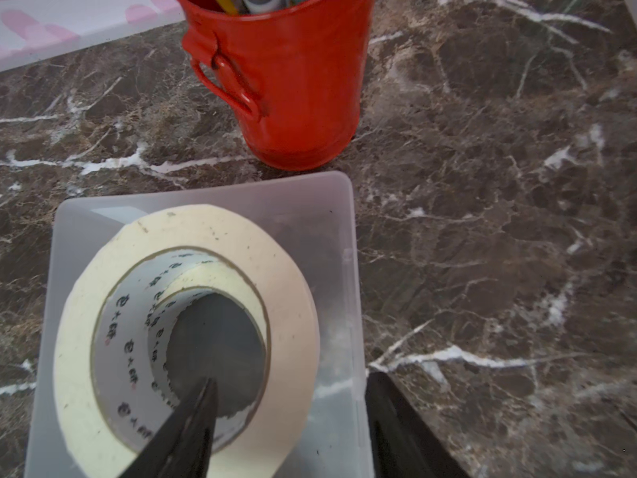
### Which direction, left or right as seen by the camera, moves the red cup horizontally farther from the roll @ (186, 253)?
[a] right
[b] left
a

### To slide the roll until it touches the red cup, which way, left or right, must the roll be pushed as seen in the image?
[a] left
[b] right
b

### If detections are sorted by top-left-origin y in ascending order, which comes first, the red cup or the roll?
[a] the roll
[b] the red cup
b

